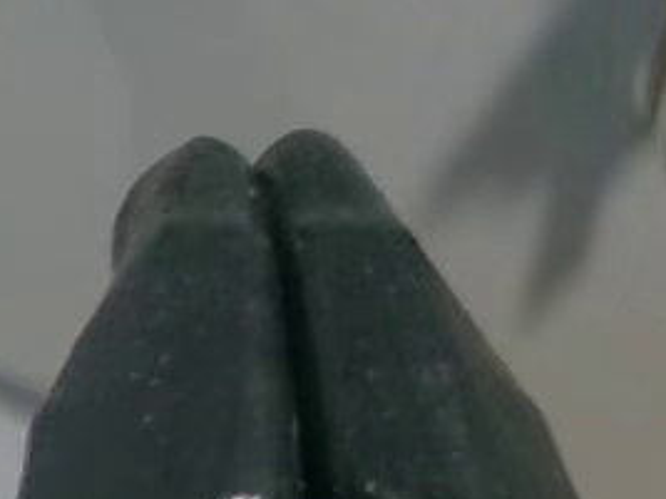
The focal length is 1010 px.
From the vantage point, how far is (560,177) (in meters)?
0.162

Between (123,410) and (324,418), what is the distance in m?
0.012

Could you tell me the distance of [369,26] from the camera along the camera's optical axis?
161 mm

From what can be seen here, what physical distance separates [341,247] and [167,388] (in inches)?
0.76

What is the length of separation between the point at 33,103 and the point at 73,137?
1.0cm

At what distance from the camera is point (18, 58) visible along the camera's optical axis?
178 mm

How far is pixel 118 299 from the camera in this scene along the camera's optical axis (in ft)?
0.233

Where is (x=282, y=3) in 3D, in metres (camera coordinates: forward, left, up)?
(0.163, 0.008, 0.040)

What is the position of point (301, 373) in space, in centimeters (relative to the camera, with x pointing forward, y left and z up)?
(6.8, 0.2, -0.8)

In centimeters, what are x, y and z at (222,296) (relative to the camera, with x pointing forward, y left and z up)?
(7.0, 0.8, -0.3)

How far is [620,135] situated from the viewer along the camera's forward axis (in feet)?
0.517

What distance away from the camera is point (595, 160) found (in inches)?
6.30

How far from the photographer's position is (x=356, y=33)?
16.2 centimetres

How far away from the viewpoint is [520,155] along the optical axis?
0.534 ft

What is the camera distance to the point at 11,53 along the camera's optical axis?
17.9cm

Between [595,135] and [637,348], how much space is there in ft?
0.115

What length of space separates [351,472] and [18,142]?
0.141 meters

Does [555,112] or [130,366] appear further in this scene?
[555,112]
